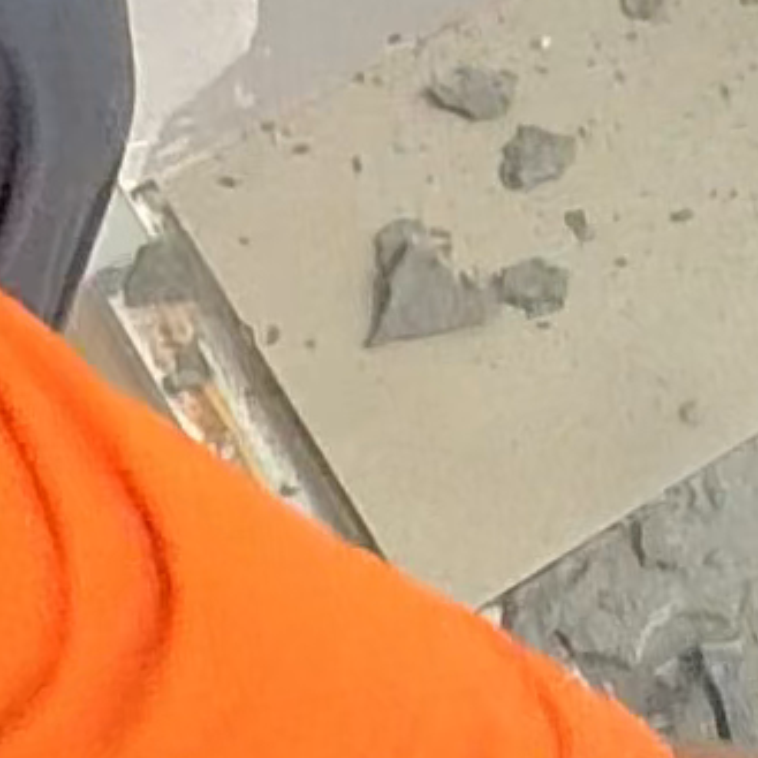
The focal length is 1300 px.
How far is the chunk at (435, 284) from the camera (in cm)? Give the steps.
Edge pixels: (371, 297), (497, 298)
Actual span ≈ 6.3 cm
Span in the image = √((497 − 371)² + (298 − 297)²) = 126 px
Distance = focal length × actual span / span in the image = 1300 × 6.3 / 126 = 65.0 cm
